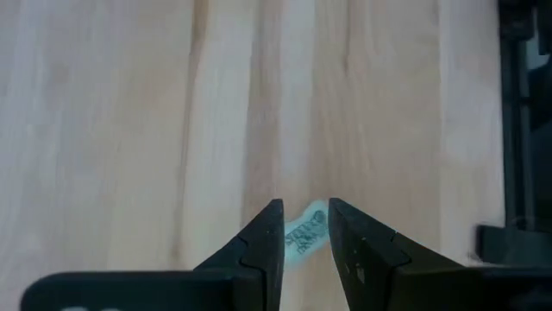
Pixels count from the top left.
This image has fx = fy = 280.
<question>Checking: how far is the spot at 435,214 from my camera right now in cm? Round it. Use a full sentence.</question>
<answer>The depth of the spot at 435,214 is 19 cm.</answer>
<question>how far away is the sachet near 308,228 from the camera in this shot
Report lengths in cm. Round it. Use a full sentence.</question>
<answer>Seen from the camera, the sachet near 308,228 lies at a depth of 19 cm.</answer>
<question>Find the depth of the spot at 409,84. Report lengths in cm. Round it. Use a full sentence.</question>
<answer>The range from the camera to the spot at 409,84 is 20 cm.</answer>
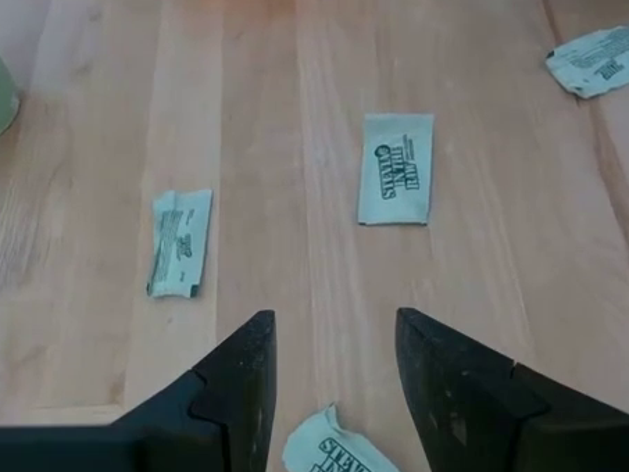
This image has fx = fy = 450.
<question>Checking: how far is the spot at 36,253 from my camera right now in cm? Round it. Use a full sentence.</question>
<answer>The depth of the spot at 36,253 is 24 cm.</answer>
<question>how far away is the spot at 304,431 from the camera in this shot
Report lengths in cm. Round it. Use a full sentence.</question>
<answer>Seen from the camera, the spot at 304,431 lies at a depth of 19 cm.</answer>
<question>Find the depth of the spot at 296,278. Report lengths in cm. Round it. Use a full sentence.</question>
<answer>The range from the camera to the spot at 296,278 is 21 cm.</answer>
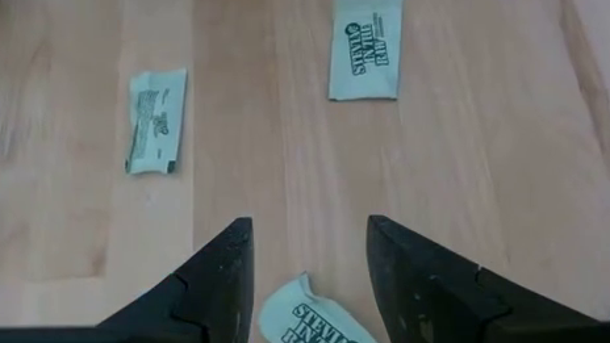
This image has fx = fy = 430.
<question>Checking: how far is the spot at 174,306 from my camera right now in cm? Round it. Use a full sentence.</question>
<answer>The depth of the spot at 174,306 is 6 cm.</answer>
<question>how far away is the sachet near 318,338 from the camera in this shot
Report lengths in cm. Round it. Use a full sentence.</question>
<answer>Seen from the camera, the sachet near 318,338 lies at a depth of 18 cm.</answer>
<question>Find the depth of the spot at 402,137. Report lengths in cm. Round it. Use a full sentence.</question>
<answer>The range from the camera to the spot at 402,137 is 20 cm.</answer>
